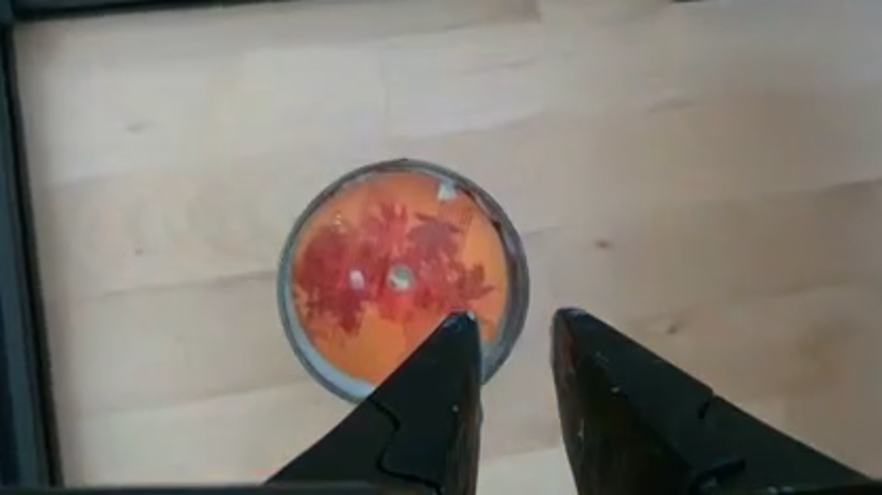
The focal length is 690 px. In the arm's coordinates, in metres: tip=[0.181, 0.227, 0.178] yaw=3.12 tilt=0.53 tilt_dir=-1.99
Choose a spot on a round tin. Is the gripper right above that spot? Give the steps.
Round tin: pixel (402, 252)
Spot straight below the gripper: (402, 319)
Error right in the picture ≈ 0.001 m
Error up in the picture ≈ 0.022 m
Picture right, in the arm's axes = (cos(yaw), sin(yaw)) = (cos(3.12), sin(3.12)) = (-1.000, 0.022)
Picture up, in the arm's axes = (-sin(yaw), cos(yaw)) = (-0.022, -1.000)
Move = error right · picture right + error up · picture up = 0.001 · (-1.000, 0.022) + 0.022 · (-0.022, -1.000) = (-0.001, -0.022) m
New position = tip + move = (0.181, 0.227) + (-0.001, -0.022) = (0.180, 0.205) m
Distance to move = √((-0.001)² + (-0.022)²) = 0.022 m
Lined up (within 0.02 m)? 0.022 ≥ 0.02, so no
